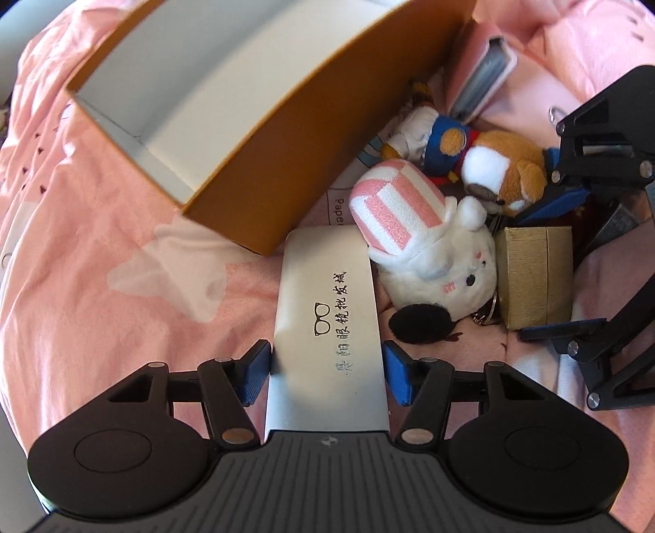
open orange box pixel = (254, 163)
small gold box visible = Y.
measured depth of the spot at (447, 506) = 3.8 centimeters.
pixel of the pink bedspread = (102, 229)
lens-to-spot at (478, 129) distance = 18.3 centimeters.
